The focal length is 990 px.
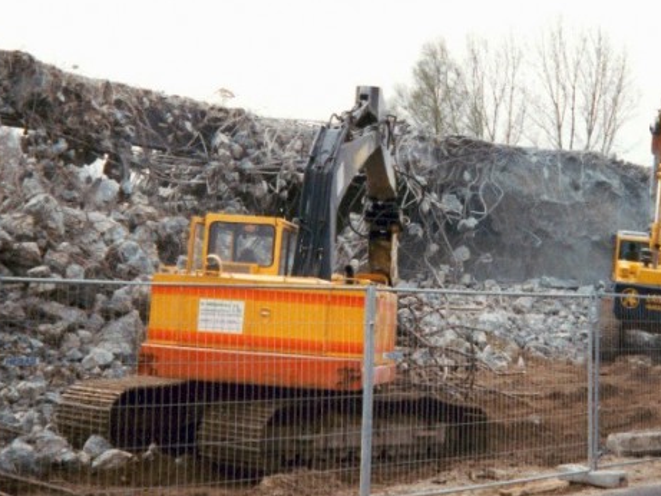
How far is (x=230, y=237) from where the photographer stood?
9.79m

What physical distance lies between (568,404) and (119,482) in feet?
13.2

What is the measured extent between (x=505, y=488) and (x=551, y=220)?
1914 cm

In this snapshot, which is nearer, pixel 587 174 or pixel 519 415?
pixel 519 415

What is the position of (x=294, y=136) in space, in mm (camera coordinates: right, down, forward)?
(-765, -2390, 21343)

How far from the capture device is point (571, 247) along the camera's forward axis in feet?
88.6

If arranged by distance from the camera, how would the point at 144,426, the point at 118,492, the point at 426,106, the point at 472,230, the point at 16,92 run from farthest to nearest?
the point at 426,106
the point at 472,230
the point at 16,92
the point at 144,426
the point at 118,492

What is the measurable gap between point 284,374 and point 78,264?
644 centimetres

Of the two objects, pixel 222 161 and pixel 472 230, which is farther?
pixel 472 230

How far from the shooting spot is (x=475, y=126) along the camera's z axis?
40.5 meters

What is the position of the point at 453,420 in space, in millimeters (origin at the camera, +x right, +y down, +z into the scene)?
(1141, 1598, 9106)

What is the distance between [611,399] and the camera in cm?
1006

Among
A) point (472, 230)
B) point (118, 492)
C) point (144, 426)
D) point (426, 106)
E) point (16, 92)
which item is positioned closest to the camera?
point (118, 492)

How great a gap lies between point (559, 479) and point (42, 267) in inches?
294

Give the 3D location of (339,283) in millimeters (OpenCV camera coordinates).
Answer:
(85, 340, 9603)

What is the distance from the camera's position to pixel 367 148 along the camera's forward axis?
1108 centimetres

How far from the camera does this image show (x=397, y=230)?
1189 cm

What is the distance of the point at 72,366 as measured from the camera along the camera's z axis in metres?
9.40

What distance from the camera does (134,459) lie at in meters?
7.31

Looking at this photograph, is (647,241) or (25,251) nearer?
(25,251)

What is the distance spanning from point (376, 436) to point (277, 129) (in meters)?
13.4

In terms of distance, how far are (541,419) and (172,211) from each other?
11.4 meters

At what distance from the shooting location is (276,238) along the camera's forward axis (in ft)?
31.6
